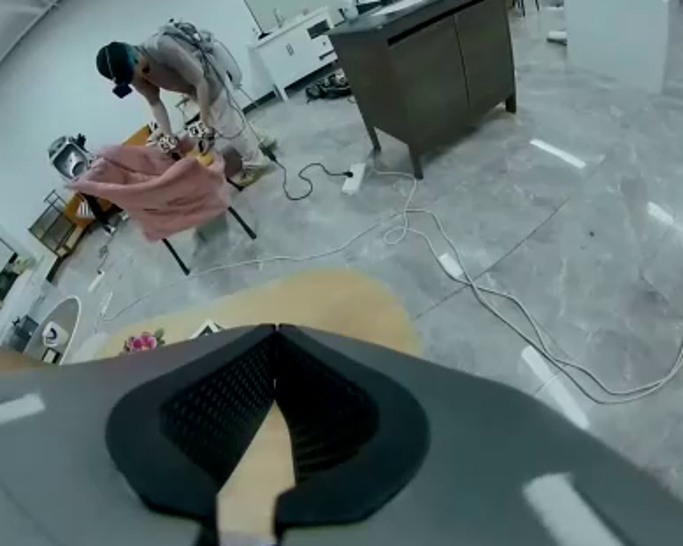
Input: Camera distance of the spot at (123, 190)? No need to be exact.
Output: It's about 98 centimetres away.
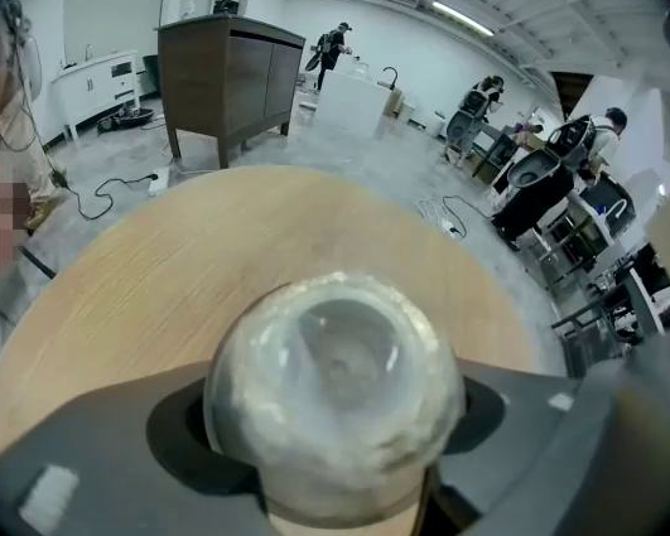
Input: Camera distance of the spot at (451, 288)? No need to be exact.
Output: It's about 18 centimetres away.
